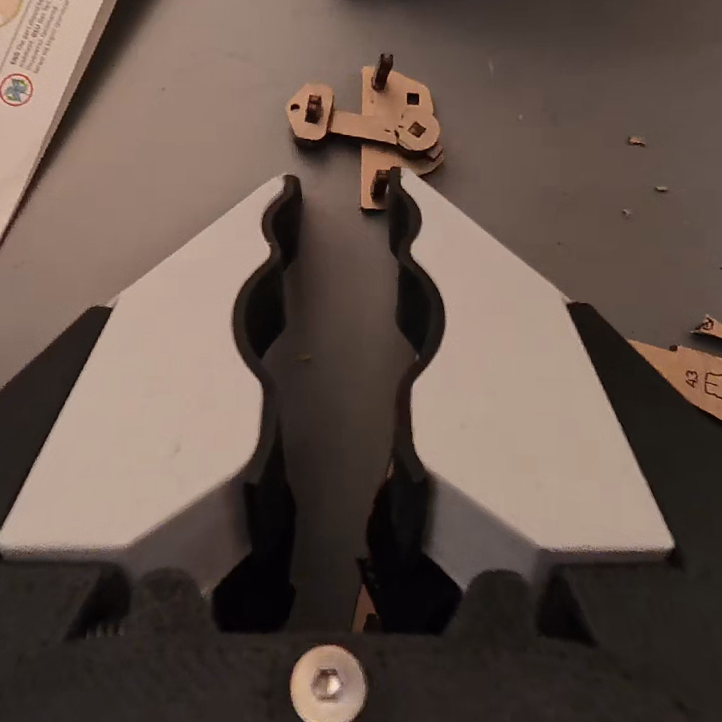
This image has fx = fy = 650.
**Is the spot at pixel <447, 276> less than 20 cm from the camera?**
Yes

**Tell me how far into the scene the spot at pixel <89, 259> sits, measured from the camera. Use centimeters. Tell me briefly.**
Depth: 14.6 cm.

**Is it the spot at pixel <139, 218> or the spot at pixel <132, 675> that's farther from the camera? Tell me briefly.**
The spot at pixel <139, 218>, by depth.

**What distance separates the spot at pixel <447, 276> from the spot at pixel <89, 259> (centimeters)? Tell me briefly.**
Just about 9.0 cm.

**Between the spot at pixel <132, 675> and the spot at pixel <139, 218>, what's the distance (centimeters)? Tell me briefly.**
About 11.4 cm apart.

